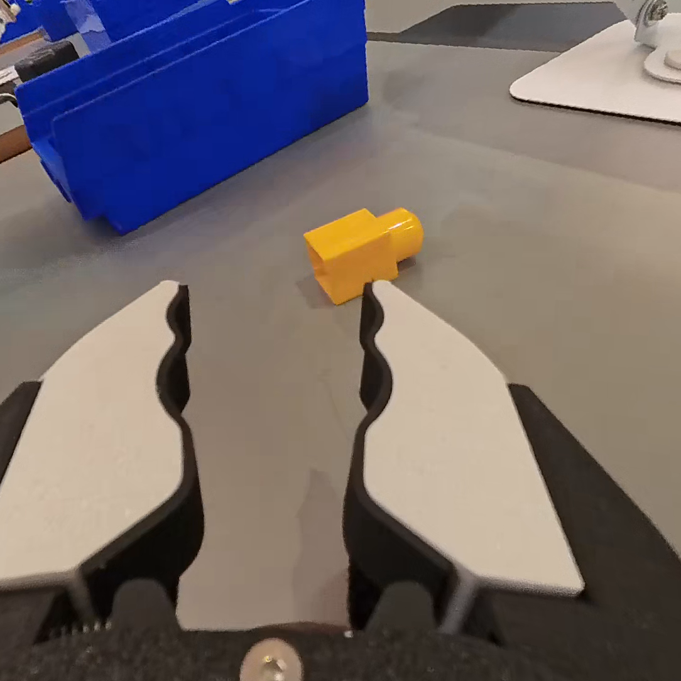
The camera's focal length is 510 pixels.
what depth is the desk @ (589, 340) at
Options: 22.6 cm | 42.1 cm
22.6 cm
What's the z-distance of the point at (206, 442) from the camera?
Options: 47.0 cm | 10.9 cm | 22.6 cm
22.6 cm
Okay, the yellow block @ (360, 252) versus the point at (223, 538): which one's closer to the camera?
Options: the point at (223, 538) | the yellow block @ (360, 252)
the point at (223, 538)
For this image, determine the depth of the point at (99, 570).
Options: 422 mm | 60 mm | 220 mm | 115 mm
60 mm
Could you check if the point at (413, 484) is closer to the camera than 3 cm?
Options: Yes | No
No
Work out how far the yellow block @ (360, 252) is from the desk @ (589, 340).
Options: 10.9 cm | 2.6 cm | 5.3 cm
10.9 cm
